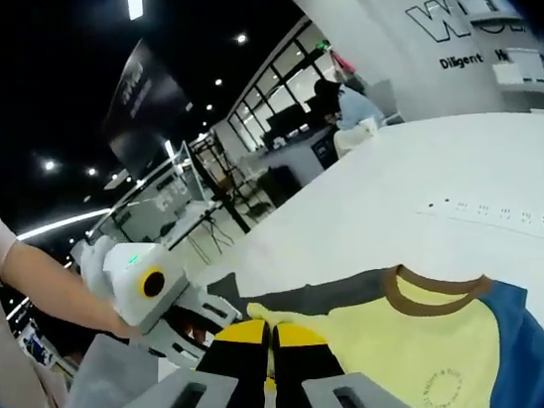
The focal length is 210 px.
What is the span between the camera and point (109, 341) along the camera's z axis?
10.82 inches

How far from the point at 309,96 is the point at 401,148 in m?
3.809

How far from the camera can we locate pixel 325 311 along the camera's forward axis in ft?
0.803

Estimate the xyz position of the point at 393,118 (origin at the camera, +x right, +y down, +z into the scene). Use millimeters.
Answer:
(1085, -791, 1551)

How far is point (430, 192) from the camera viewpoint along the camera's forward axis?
314 millimetres

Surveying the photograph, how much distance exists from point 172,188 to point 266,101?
137.94 inches

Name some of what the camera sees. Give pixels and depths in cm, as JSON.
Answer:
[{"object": "seated person", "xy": [343, 104], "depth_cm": 169.3}, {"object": "shirt", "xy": [423, 342], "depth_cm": 12.8}]

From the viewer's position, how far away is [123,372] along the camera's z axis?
0.743 ft

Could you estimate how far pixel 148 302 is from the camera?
0.441 ft

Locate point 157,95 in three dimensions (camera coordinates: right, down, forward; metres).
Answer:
(-0.360, -0.359, 0.539)

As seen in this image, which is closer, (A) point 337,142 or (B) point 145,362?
(B) point 145,362

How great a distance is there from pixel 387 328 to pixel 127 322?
0.250 meters

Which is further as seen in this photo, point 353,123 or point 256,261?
point 353,123

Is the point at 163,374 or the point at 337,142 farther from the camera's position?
the point at 337,142

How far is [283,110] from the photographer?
2.707 m

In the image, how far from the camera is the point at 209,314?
0.170 metres

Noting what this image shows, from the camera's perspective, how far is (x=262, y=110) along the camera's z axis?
5273 mm

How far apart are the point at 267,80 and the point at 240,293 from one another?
5.006 metres
